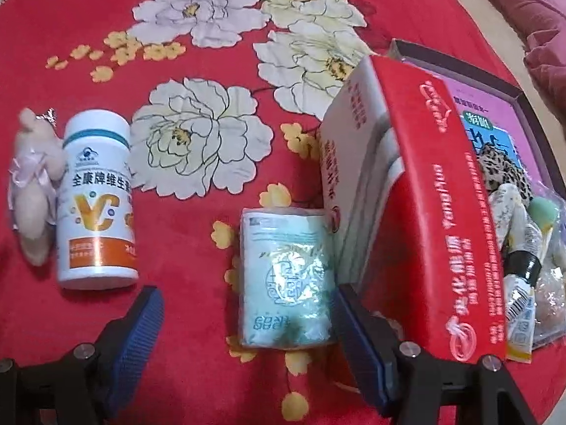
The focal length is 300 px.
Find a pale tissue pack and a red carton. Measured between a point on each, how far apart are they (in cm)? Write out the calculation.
Pale tissue pack: pixel (286, 279), depth ≈ 15.3 cm
Red carton: pixel (438, 211), depth ≈ 11.3 cm
Gap in the image plane ≈ 7.3 cm
Depth gap = 15.3 − 11.3 = 4.0 cm
Straight-line distance = √(gap in the image plane² + depth gap²) = √(7.3² + 4.0²) = 8.3 cm
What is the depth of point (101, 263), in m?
0.141
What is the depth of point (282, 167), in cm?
20.6
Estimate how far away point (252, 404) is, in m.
0.140
